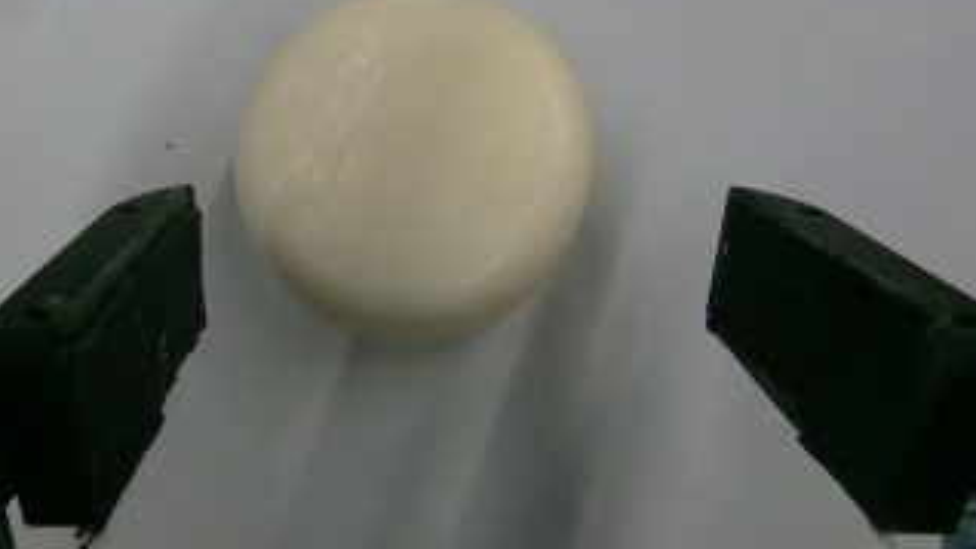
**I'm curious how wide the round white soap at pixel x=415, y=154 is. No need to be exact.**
6 centimetres

